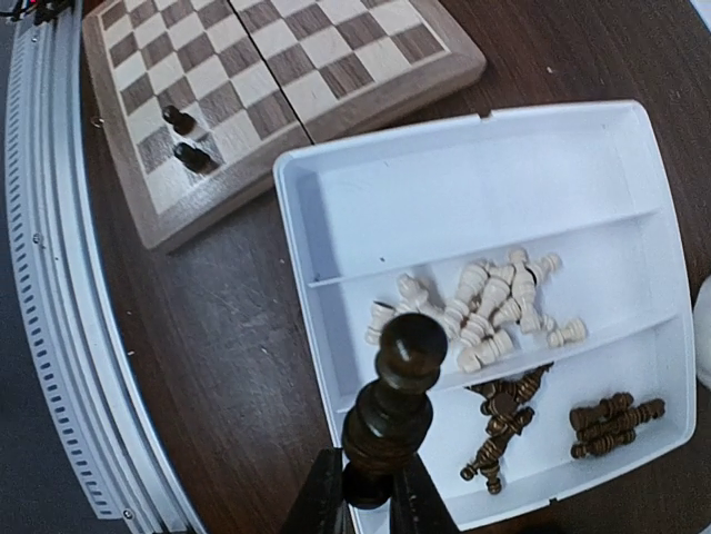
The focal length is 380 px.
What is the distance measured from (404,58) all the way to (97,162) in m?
0.28

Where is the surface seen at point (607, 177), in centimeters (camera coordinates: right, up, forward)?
(19.4, 6.8, 24.9)

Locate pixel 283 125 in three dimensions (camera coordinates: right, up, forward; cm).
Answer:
(-5.3, 9.4, 24.1)

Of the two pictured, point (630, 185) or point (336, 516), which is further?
point (630, 185)

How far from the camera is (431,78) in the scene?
239mm

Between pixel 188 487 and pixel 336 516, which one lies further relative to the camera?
pixel 188 487

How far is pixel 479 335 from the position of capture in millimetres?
225

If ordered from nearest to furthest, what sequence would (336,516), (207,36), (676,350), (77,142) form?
(336,516) → (676,350) → (207,36) → (77,142)

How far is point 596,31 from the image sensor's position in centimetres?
26.1

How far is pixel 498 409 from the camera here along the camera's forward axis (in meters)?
0.22

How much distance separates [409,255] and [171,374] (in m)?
0.20

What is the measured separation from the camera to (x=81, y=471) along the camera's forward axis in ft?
0.84

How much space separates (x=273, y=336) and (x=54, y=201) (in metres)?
0.26

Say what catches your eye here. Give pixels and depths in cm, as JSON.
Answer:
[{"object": "glossy white tray", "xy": [467, 189], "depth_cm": 25.4}]

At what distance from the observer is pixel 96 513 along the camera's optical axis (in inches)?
9.98

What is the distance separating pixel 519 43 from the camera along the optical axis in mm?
263

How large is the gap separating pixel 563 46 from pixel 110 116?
1.297 ft

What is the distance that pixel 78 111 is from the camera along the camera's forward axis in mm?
280
